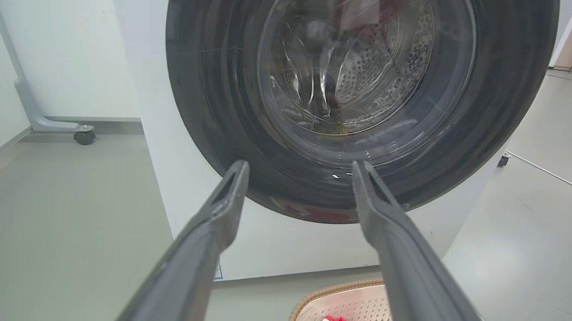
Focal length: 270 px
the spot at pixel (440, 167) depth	42.4 cm.
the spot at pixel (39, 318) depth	49.6 cm.
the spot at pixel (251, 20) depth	29.7 cm.
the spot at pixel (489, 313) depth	56.3 cm.
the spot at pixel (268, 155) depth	40.1 cm.
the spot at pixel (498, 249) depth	73.2 cm.
